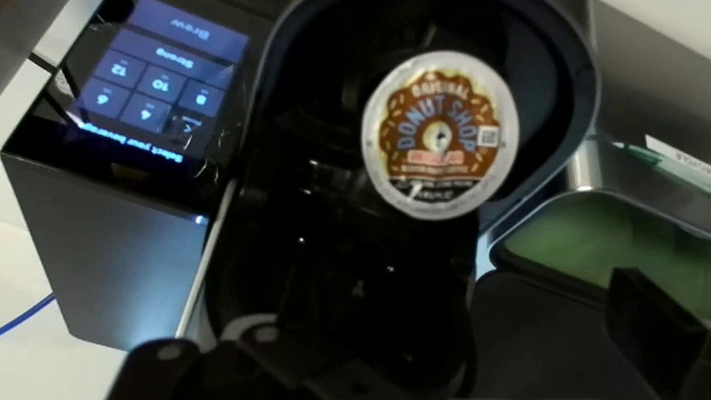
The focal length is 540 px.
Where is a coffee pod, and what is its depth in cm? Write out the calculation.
Position in the image: (438, 116)
Edges: (440, 51), (440, 220)
Apparent size = 220 - 51 = 169 px
True size ~ 5.2 cm
Distance from the camera = focal length * true size / apparent size = 540 * 5.2 / 169 = 16.6 cm
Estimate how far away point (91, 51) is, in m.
0.234
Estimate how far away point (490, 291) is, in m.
0.414
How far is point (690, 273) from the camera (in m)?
0.491
